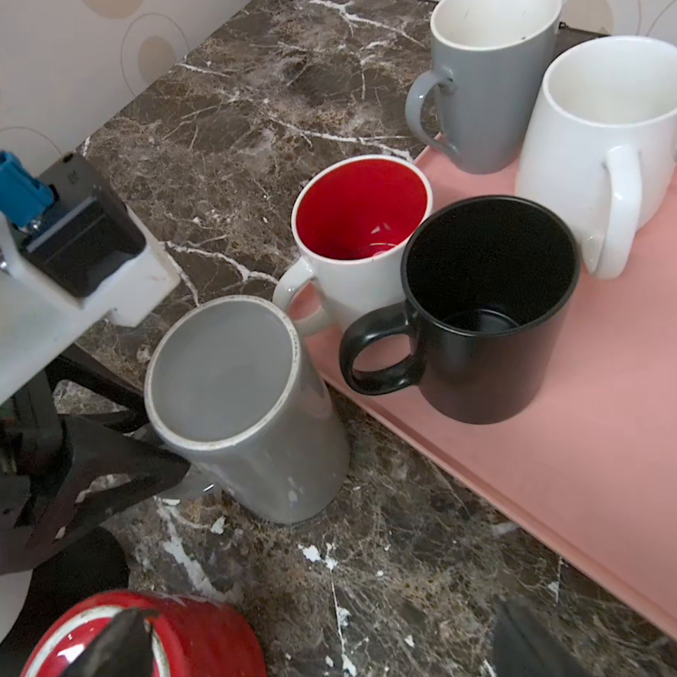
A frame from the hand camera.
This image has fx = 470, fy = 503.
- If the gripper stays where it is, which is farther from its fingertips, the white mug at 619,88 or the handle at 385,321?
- The white mug.
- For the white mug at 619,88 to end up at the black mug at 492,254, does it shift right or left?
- Left.
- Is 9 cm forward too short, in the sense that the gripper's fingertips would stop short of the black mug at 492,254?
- Yes.
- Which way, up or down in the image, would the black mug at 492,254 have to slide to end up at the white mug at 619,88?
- Up.
